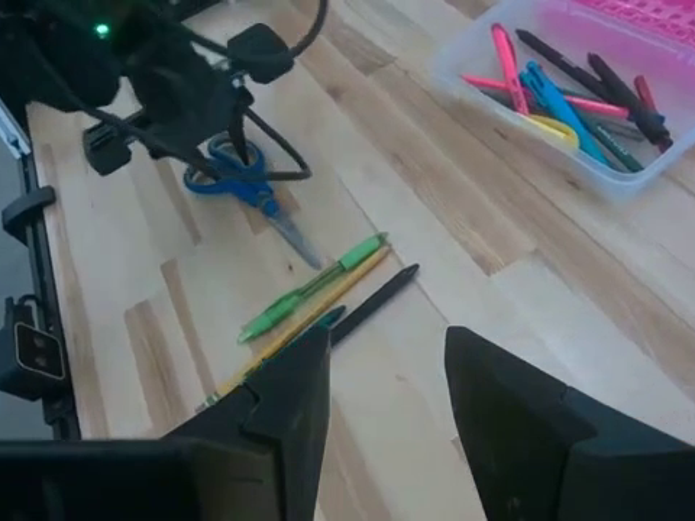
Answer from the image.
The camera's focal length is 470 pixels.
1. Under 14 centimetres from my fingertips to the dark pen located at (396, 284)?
no
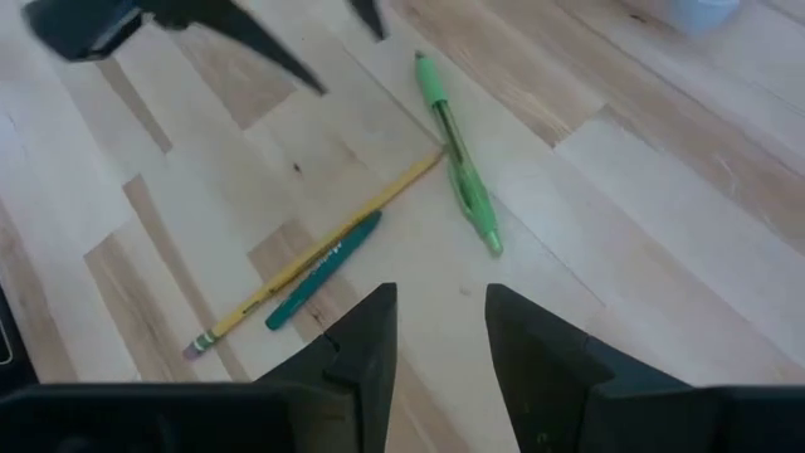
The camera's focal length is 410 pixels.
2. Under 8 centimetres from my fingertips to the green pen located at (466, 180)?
no
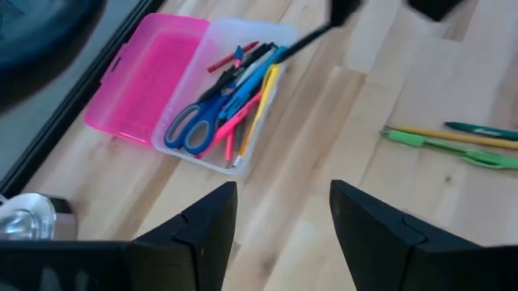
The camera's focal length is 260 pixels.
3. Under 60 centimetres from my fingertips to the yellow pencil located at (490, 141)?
yes
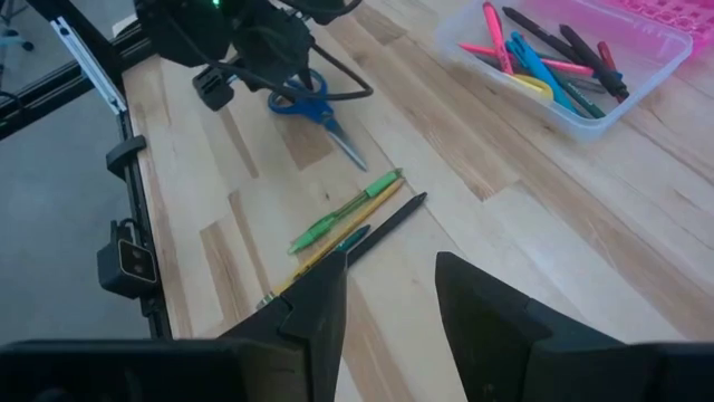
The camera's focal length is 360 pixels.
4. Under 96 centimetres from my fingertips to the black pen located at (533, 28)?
yes
